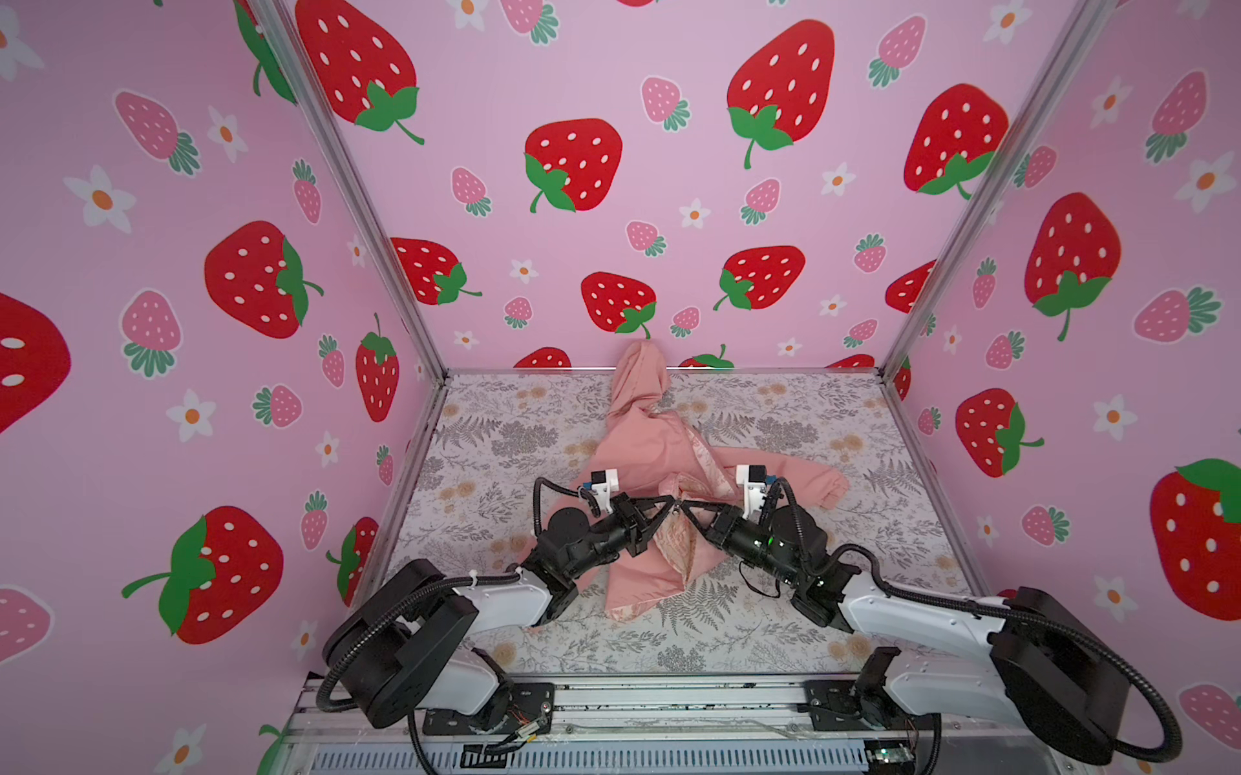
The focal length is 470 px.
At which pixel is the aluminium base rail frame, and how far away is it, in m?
(666, 726), 0.745 m
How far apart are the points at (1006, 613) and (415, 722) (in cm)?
80.0
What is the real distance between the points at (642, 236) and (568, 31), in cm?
35.9
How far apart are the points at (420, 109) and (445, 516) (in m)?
0.759
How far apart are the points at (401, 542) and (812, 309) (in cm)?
105.0
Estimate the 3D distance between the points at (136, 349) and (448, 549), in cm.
56.4
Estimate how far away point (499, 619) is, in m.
0.570
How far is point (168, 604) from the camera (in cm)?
55.1
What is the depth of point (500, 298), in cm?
111.1
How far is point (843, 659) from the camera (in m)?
0.808
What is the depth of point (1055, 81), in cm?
75.2
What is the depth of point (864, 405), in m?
1.177
